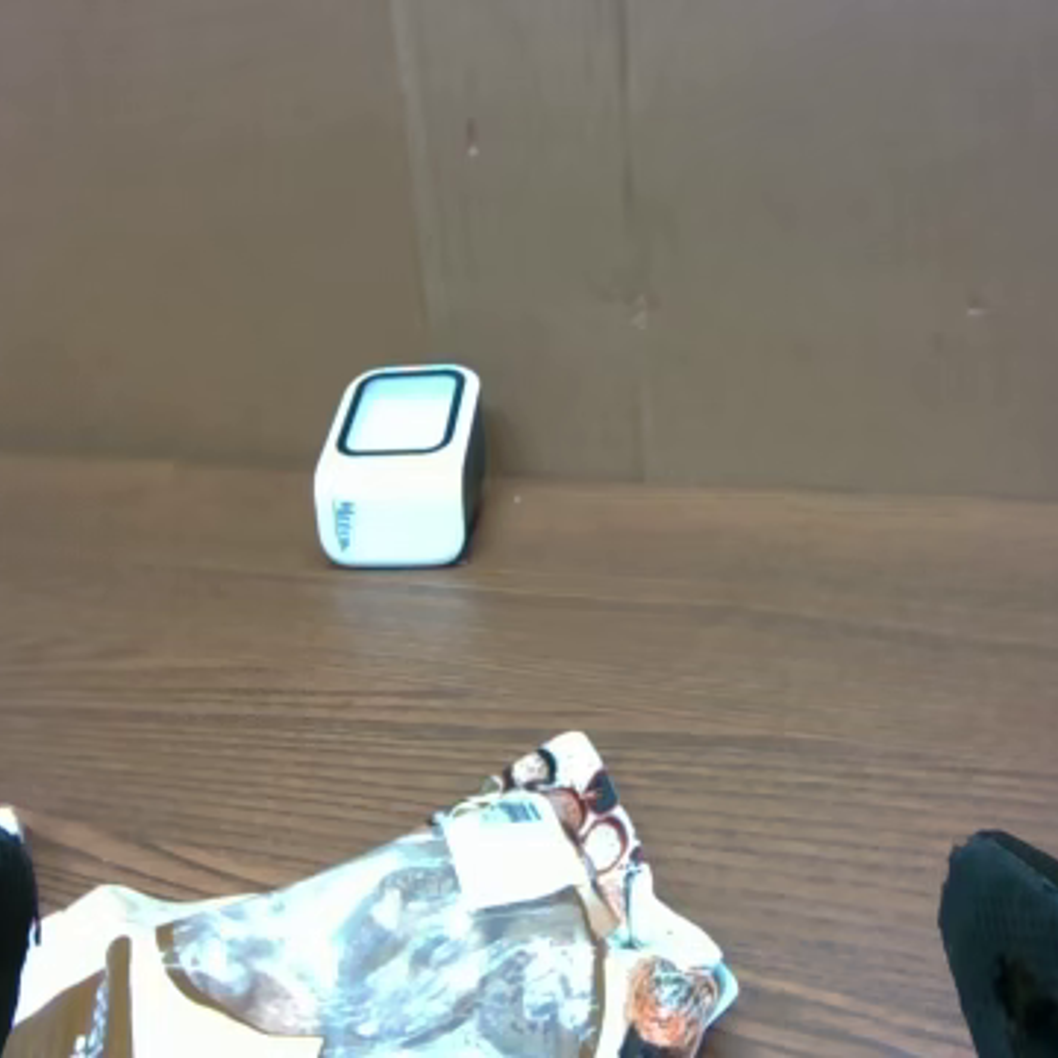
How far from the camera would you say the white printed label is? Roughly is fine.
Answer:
Approximately 0.31 metres
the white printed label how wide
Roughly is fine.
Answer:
Approximately 0.04 metres
